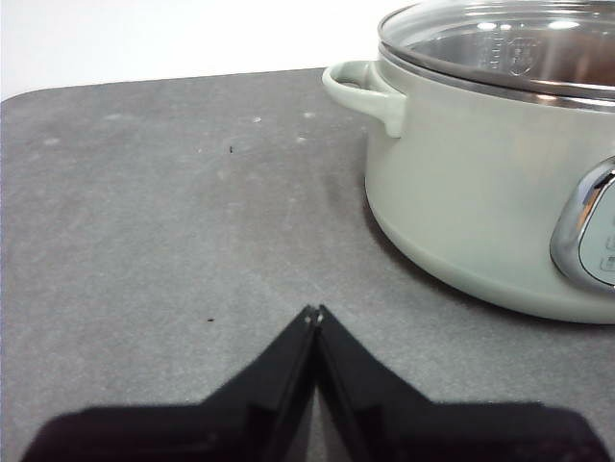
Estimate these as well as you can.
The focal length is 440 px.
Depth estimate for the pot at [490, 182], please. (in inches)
8.3 in.
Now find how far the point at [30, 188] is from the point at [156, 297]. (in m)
0.232 m.
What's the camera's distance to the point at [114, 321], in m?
0.277 m.
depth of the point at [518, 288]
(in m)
0.229 m.
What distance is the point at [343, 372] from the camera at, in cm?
9.0 cm.
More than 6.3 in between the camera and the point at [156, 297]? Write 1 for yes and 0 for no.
1
